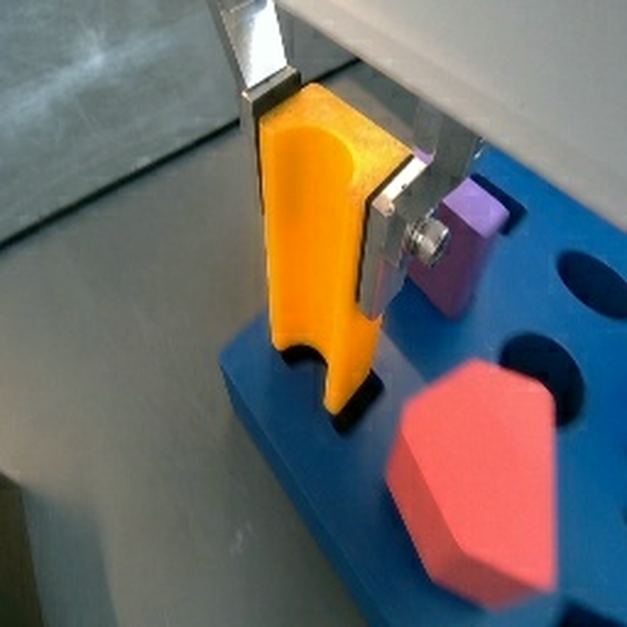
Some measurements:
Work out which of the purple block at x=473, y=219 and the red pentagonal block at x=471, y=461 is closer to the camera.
the red pentagonal block

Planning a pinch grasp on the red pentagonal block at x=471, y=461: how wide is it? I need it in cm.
6 cm

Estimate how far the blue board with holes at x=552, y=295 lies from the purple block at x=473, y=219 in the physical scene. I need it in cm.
8 cm

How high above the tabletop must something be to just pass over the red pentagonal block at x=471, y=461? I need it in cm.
10 cm

